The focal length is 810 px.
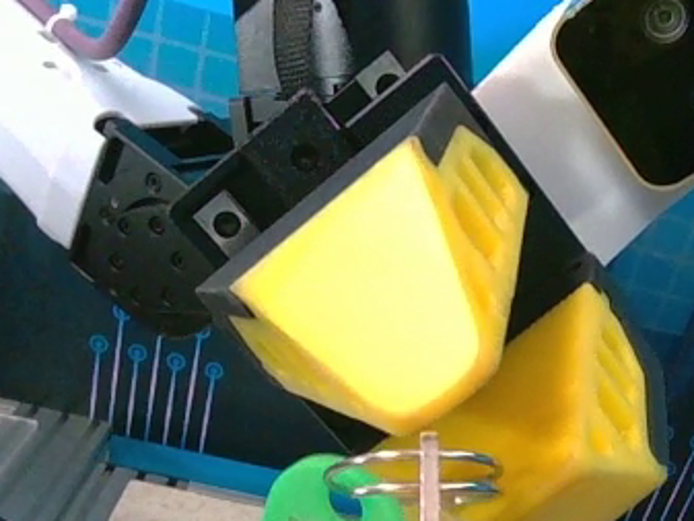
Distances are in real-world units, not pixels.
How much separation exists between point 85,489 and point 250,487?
0.497 feet

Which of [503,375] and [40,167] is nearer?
[503,375]

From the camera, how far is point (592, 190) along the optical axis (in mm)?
180

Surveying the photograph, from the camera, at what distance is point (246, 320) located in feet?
0.406

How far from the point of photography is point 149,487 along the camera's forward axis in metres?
0.731

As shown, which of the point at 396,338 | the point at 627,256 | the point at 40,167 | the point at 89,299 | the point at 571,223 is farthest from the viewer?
the point at 89,299

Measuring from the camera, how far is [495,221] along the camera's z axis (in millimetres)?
125

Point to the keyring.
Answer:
(417,460)

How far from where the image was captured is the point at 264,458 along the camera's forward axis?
2.657 ft

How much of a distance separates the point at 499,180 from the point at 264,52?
5.43 inches

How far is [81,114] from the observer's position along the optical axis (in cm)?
29.1

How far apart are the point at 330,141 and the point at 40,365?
702 millimetres

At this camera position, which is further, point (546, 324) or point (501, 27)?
point (501, 27)

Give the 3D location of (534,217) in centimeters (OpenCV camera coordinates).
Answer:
(3.9, -0.9, 16.6)

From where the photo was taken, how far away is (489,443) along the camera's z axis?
0.390 feet

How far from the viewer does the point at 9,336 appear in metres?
0.788

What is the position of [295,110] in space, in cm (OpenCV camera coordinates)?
(-1.0, -3.0, 16.8)
